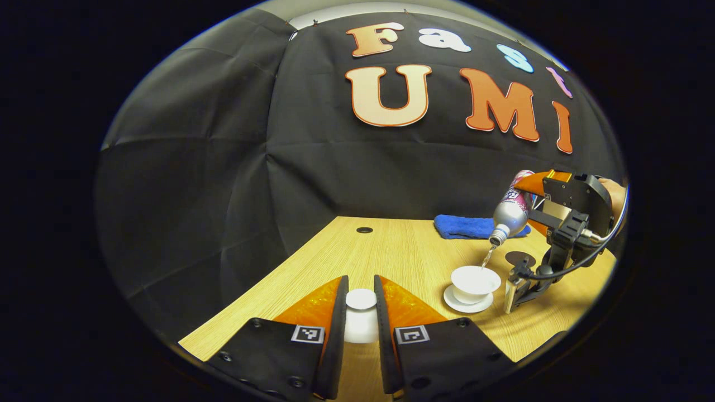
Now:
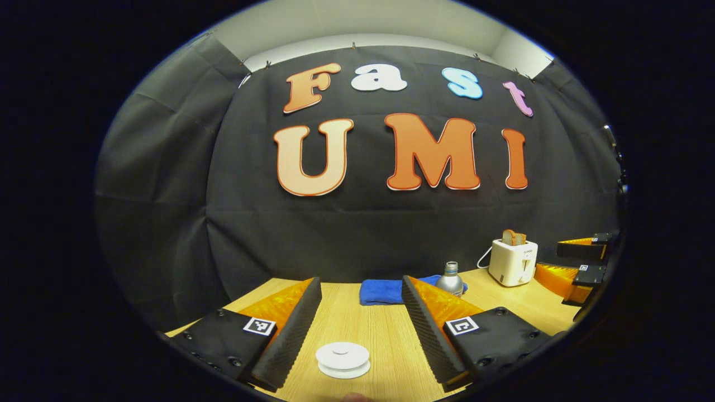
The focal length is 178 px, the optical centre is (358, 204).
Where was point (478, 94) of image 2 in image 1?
[530, 69]
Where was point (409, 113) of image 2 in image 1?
[479, 70]
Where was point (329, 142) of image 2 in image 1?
[409, 81]
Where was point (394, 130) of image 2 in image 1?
[468, 80]
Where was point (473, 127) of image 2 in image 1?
[531, 92]
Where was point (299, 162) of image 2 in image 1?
[377, 97]
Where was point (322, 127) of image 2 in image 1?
[399, 69]
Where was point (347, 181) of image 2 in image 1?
[428, 115]
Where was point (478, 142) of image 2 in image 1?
[536, 105]
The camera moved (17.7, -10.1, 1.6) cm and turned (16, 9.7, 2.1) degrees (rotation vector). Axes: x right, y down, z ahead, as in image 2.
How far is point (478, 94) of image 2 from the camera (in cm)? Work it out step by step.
In image 1: (530, 69)
Lens distortion: too large to triangulate
Depth ~ 52.2 cm
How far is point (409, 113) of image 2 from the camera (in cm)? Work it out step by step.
In image 1: (479, 70)
Lens distortion: too large to triangulate
Depth ~ 57.7 cm
